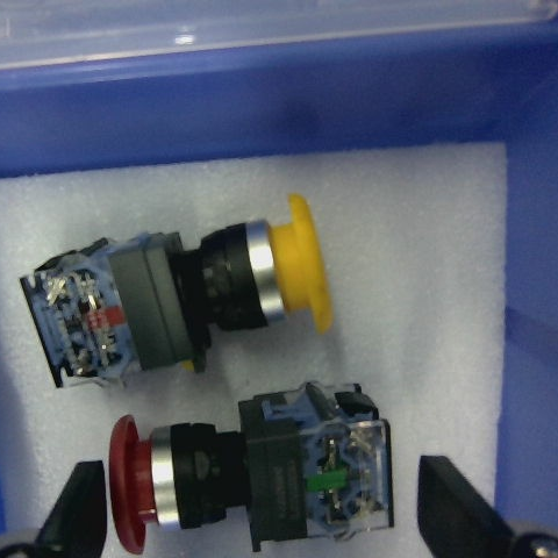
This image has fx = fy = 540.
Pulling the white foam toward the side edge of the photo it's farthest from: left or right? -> left
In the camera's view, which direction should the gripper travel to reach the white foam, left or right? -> right
